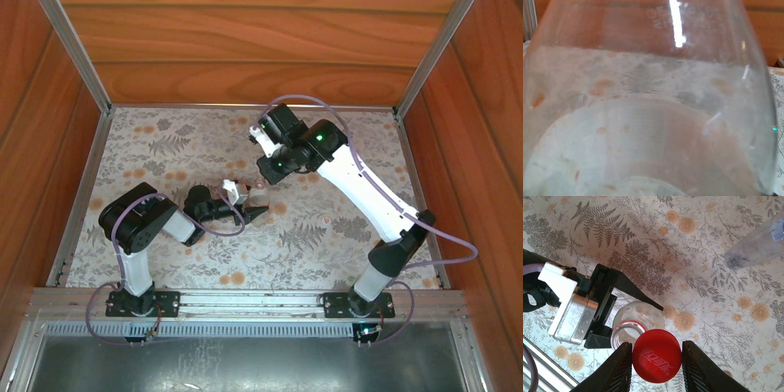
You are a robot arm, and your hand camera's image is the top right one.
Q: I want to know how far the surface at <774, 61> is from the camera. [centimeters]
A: The surface at <774, 61> is at a depth of 63.3cm.
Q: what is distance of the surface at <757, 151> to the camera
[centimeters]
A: From where the picture was taken, the surface at <757, 151> is about 30.8cm away.
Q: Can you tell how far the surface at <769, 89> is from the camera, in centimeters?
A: The surface at <769, 89> has a depth from the camera of 46.6cm.
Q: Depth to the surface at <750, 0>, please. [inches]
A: Relative to the camera, the surface at <750, 0> sits at a depth of 22.4in.
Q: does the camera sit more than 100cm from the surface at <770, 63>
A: nope
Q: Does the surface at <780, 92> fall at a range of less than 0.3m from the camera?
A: nope
